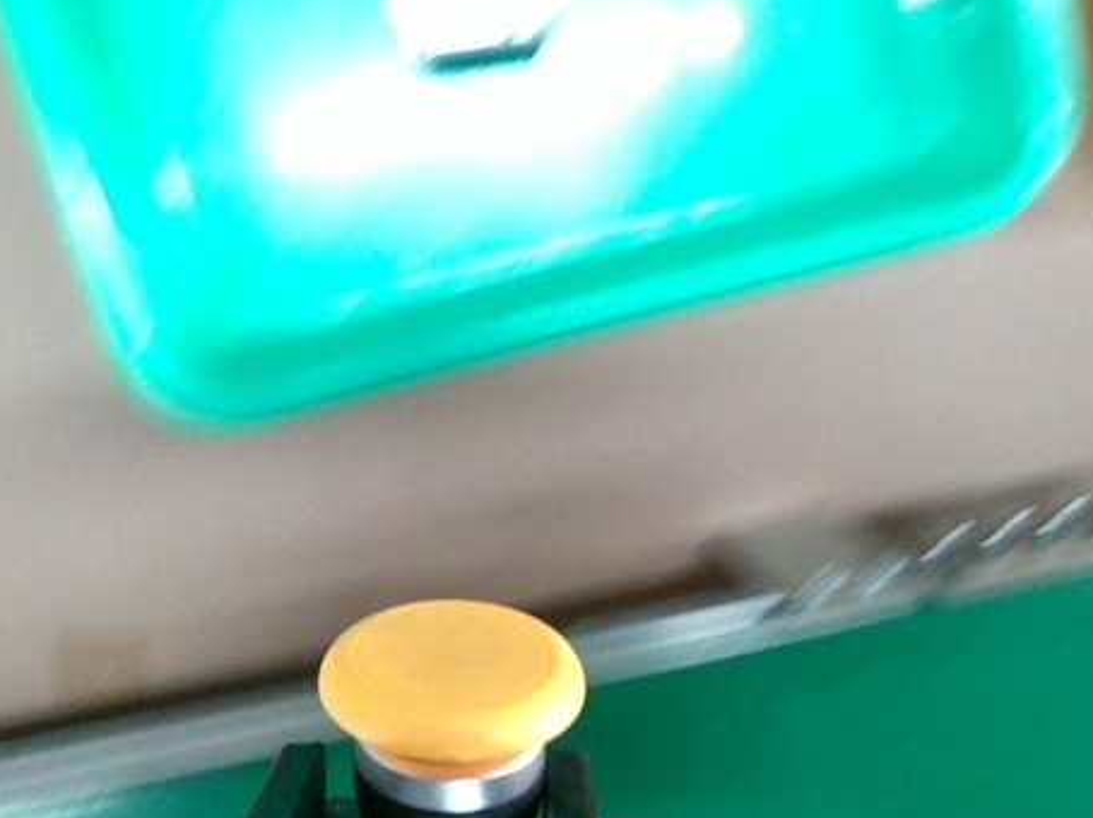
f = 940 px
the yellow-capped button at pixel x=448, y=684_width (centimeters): 4
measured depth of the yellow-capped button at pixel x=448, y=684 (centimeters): 14
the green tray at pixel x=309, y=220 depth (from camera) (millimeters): 255
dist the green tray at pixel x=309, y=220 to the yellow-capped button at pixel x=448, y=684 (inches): 6
